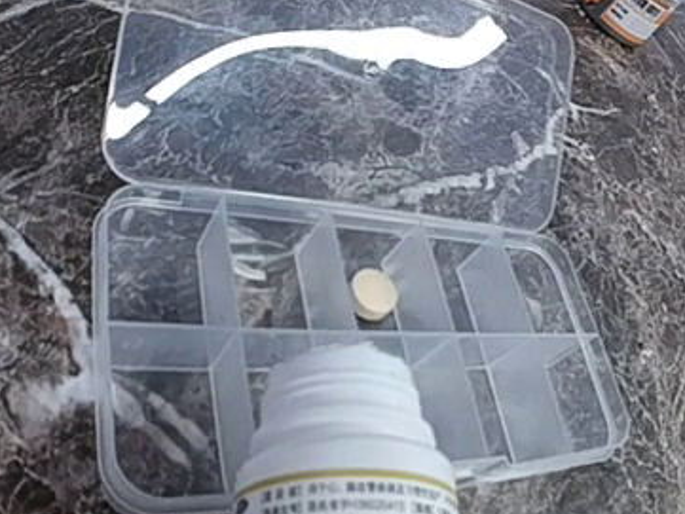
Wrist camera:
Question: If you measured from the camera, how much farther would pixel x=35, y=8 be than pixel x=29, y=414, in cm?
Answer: approximately 5.5 cm

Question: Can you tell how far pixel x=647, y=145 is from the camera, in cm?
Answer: approximately 29.7 cm

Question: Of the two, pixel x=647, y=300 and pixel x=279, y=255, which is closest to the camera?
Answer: pixel x=279, y=255

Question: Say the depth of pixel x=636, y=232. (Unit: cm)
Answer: approximately 24.4 cm

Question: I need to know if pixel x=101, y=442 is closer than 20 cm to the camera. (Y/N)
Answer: Y

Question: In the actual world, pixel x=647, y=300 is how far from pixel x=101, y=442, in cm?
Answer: approximately 19.2 cm

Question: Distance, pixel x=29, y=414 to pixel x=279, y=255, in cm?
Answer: approximately 6.7 cm

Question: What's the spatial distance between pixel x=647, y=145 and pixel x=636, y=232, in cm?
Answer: approximately 7.7 cm

